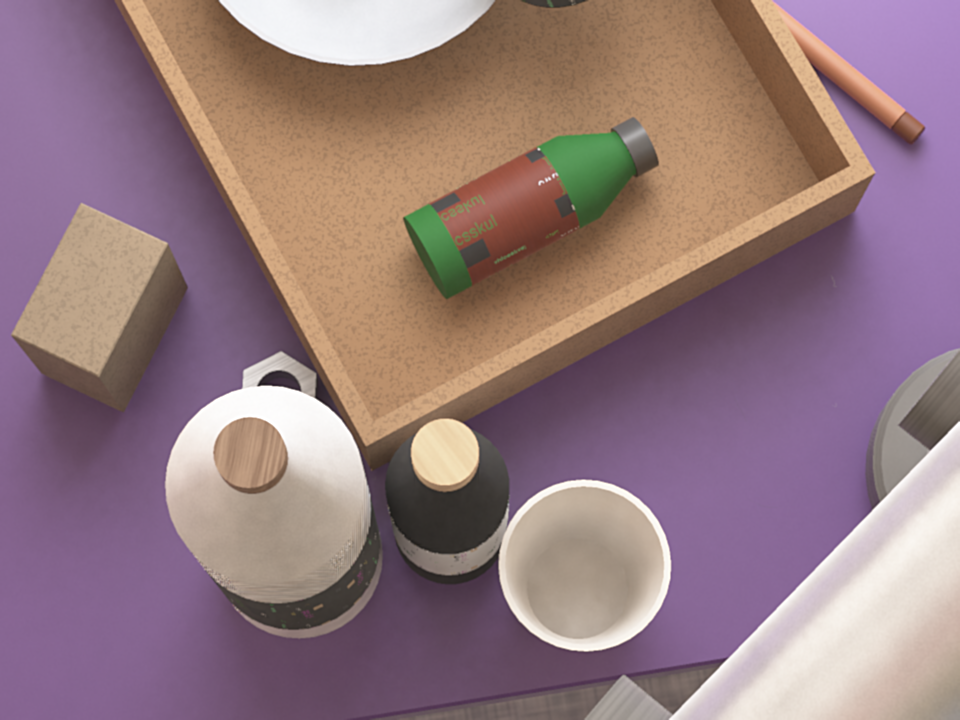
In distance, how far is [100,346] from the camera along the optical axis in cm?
129.9

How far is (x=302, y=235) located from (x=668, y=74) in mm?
221

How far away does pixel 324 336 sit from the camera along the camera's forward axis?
1.321 m

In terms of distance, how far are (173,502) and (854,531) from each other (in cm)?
47.9

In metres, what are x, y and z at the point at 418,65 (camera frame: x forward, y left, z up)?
(1.427, 0.034, 0.163)

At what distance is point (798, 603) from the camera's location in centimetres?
72.3

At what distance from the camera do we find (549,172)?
1.362 m

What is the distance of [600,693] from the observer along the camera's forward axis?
202.5 centimetres

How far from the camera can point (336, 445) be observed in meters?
1.133

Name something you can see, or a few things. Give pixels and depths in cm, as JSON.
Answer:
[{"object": "cup", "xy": [584, 565], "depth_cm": 136.7}]

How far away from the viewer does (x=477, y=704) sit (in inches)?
54.03

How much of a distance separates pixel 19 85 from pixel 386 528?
0.321 metres

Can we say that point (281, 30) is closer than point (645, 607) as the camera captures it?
No

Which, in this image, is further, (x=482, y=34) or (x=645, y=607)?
(x=482, y=34)

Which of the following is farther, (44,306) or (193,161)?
(193,161)

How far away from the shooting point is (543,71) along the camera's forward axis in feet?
4.679

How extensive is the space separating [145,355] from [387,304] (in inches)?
5.24

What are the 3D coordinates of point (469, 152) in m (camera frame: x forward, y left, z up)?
(1.416, 0.006, 0.114)
